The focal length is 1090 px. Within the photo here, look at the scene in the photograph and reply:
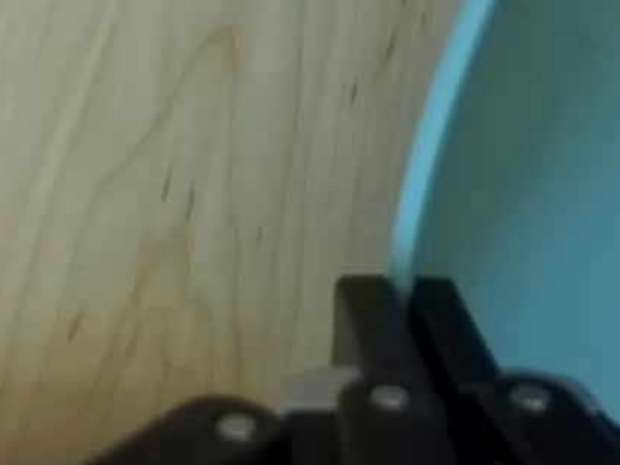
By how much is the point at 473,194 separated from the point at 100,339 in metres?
0.122

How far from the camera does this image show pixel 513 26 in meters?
0.173

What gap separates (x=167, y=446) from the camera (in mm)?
116

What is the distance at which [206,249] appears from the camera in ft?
0.900

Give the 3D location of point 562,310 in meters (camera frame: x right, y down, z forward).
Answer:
(0.044, 0.014, 0.200)

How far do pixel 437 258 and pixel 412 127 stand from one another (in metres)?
0.112

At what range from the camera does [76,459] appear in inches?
10.85

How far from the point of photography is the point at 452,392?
14.0 cm

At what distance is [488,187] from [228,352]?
0.121 m

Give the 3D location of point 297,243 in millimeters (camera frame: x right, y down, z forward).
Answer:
(-4, 3, 285)

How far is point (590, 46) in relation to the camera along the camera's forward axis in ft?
0.598

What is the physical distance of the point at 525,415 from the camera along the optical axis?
12.9 centimetres

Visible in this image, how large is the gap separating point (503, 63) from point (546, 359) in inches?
2.25

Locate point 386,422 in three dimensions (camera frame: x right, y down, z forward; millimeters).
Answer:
(8, 21, 124)

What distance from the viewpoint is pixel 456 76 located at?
165 mm

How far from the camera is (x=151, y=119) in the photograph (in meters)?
0.259
